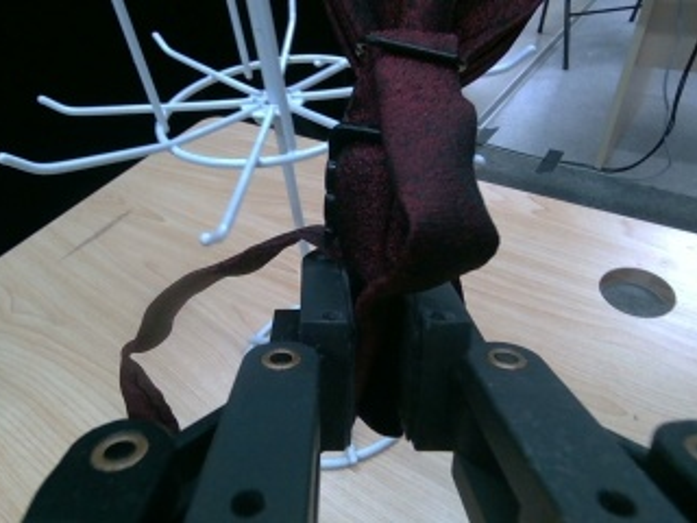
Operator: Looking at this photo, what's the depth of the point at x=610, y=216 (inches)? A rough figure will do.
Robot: 17 in
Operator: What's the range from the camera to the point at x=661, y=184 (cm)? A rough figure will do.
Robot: 145 cm
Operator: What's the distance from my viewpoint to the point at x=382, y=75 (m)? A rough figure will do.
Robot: 0.08 m
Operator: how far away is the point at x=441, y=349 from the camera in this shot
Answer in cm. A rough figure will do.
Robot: 8 cm
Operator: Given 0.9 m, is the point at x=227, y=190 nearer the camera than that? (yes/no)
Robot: yes
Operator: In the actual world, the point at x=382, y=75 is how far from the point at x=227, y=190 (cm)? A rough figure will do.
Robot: 46 cm
